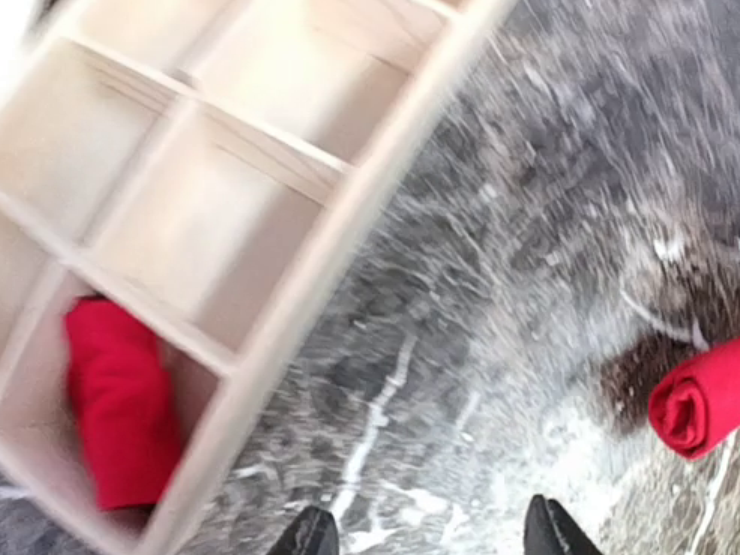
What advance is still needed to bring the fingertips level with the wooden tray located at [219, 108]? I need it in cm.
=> Around 12.8 cm
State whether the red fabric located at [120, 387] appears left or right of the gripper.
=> Left
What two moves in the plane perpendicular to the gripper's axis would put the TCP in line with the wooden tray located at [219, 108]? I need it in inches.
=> 3.1 in left and 2.4 in up
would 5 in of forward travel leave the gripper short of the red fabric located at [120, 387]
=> No
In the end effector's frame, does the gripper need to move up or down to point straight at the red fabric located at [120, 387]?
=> Down
